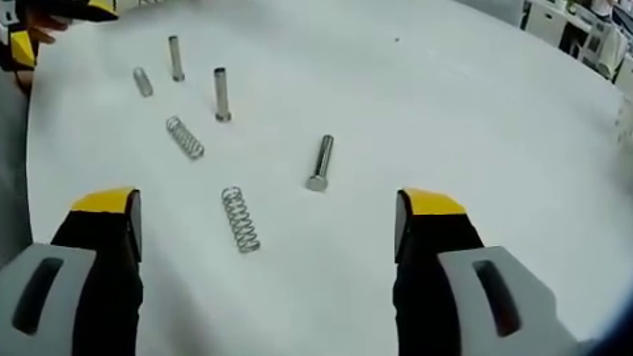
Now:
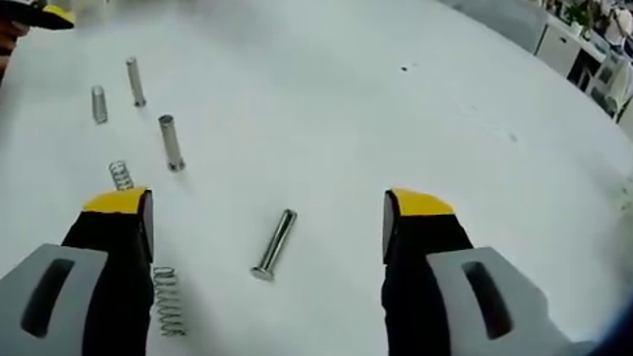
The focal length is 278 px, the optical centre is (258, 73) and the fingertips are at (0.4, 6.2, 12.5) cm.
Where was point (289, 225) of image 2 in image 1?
[329, 145]
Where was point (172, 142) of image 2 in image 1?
[223, 93]
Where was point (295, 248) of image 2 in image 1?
[337, 163]
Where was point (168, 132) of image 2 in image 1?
[220, 82]
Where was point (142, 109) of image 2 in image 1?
[181, 82]
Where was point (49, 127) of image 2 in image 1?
[95, 105]
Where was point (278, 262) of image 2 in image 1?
[327, 172]
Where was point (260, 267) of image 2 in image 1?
[316, 175]
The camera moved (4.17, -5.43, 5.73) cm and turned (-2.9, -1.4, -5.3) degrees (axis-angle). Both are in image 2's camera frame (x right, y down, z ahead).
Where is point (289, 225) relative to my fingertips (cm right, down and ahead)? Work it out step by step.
Same point in image 1: (329, 145)
Lens distortion: too large to triangulate
Depth by eye ≈ 18.8 cm
Right of the camera ≈ 2.4 cm
Down from the camera ≈ 11.6 cm
From the fingertips = (right, down, depth) − fingertips = (2.4, 11.6, 18.8) − (0.4, 6.2, 12.5) = (2.0, 5.4, 6.3) cm
If I closed now, would that point be between the fingertips? no
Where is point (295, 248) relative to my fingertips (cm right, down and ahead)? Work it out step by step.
Same point in image 1: (337, 163)
Lens distortion: too large to triangulate
Depth by eye ≈ 17.6 cm
Right of the camera ≈ 2.8 cm
Down from the camera ≈ 13.0 cm
From the fingertips = (right, down, depth) − fingertips = (2.8, 13.0, 17.6) − (0.4, 6.2, 12.5) = (2.4, 6.8, 5.1) cm
If I closed now, would that point be between the fingertips? no
